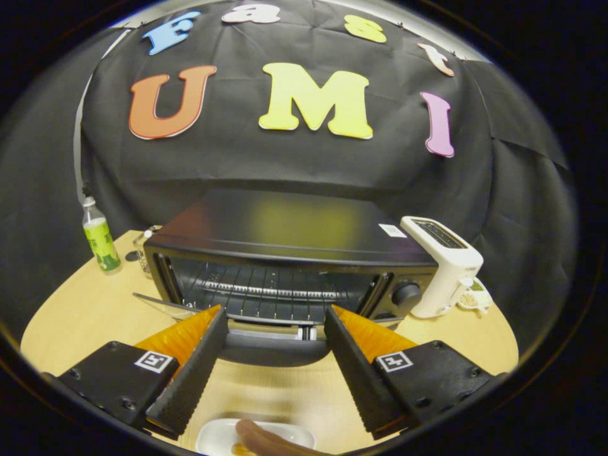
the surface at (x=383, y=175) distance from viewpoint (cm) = 58
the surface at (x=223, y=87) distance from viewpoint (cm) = 44
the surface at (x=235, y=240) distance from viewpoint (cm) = 19
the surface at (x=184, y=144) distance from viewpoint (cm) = 48
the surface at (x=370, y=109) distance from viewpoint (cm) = 53
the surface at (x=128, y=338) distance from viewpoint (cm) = 19
